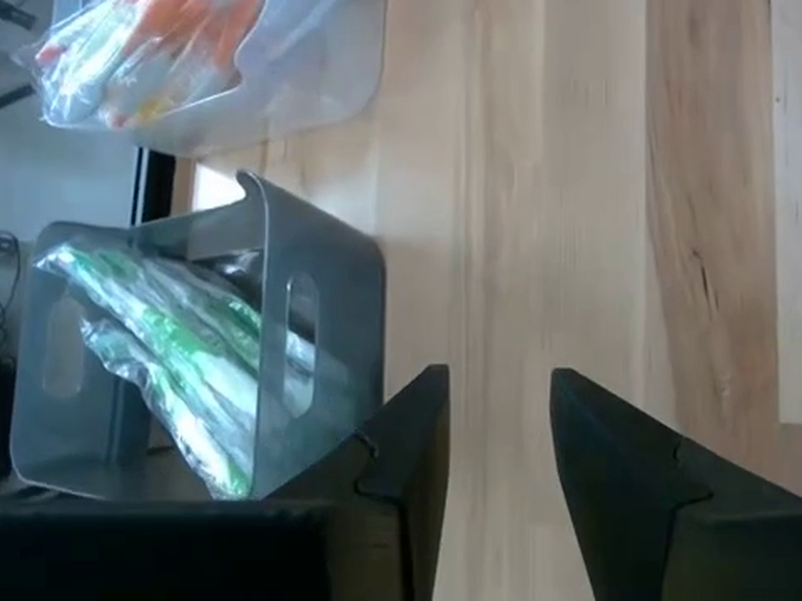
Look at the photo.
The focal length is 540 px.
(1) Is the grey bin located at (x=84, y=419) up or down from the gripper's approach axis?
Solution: down
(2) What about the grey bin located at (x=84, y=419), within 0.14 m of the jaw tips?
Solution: no
